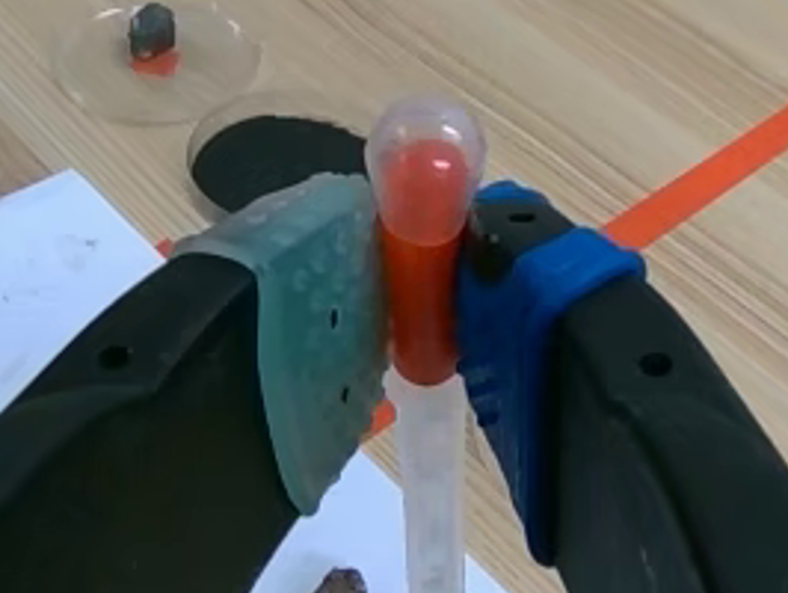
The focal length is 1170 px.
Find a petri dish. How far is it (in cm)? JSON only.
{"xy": [167, 90], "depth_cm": 52.1}
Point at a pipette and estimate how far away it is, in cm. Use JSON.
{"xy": [425, 149], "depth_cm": 11.8}
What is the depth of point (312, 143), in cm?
50.7
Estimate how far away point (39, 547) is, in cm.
7.1
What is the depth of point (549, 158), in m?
0.527
